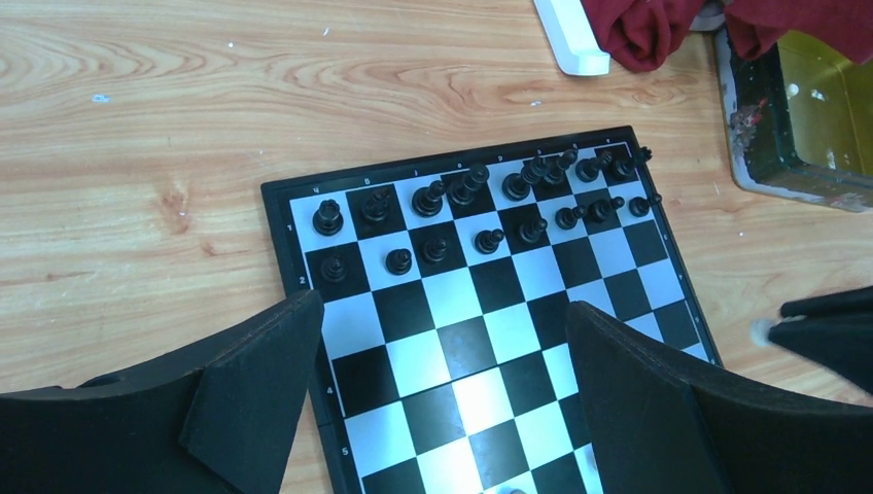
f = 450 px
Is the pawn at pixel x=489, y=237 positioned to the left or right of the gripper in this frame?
Right.

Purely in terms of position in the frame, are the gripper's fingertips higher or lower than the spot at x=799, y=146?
Lower.

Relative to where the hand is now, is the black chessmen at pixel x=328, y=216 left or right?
Left.

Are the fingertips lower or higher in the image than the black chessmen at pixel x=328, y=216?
Lower.

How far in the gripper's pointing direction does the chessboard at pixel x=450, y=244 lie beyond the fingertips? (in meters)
~0.103 m.

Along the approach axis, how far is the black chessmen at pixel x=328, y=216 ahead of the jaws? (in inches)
~3.4 in.

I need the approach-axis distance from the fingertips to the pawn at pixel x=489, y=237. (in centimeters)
~10.1 cm.

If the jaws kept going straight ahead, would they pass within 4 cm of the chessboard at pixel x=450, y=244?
No.

